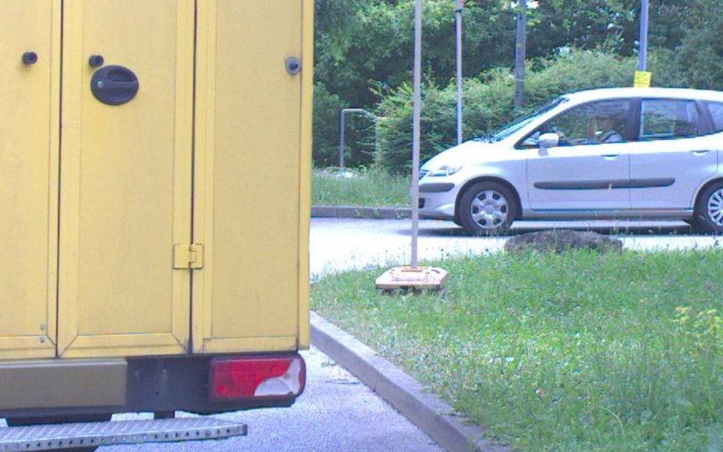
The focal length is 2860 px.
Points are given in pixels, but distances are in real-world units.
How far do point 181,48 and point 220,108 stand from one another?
10.2 inches

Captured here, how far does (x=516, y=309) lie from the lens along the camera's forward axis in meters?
18.2

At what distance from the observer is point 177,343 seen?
9889 mm

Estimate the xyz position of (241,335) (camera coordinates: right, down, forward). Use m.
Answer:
(-0.42, 0.38, 10.00)

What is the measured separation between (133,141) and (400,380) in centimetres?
460

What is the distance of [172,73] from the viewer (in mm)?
9862

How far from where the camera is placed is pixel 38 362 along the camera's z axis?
379 inches

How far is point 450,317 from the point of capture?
17158 millimetres

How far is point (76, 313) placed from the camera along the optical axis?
31.8 feet

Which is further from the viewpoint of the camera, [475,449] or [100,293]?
[475,449]

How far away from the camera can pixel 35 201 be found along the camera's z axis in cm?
960

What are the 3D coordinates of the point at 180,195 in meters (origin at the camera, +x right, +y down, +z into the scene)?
(-0.63, -0.10, 9.88)

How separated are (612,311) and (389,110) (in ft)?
79.7

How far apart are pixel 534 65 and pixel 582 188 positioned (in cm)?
1486

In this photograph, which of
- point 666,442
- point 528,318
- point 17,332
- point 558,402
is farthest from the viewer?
point 528,318

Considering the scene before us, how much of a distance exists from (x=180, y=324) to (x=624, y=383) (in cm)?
350

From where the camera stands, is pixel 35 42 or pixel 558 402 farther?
pixel 558 402

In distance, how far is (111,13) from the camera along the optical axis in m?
9.70

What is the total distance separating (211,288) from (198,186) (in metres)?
0.36

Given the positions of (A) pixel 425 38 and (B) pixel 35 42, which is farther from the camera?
(A) pixel 425 38

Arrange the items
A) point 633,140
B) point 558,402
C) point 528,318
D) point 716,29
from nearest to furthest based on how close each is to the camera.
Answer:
1. point 558,402
2. point 528,318
3. point 633,140
4. point 716,29

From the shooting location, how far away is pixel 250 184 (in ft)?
33.0

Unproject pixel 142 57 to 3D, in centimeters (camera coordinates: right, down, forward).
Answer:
(-75, -57, 977)
